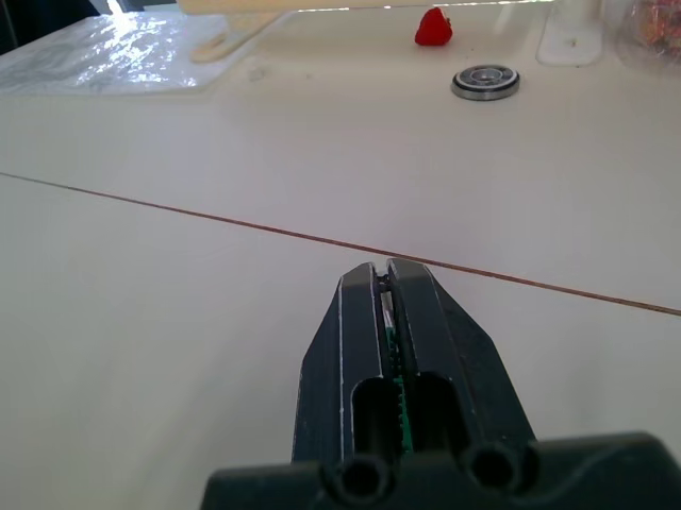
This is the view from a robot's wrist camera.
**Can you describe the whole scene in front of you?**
I'm looking down at a pale, smooth surface with my dark gripper fingers close together in the foreground. A thin reddish-brown line runs across the surface, and beyond it are a round metallic object and a small red object. Along the far edge there is shiny clear plastic on the left, something pale and wooden-looking near the top, and a white object toward the right.

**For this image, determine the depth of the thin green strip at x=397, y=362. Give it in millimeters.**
Approx. 69 millimetres.

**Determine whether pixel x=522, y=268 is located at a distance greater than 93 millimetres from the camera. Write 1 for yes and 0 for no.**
1

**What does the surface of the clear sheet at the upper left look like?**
Crinkled and shiny, with bright reflections.

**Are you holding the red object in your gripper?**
No, it's on the surface farther away.

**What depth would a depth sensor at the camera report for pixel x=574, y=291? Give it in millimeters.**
Approx. 175 millimetres.

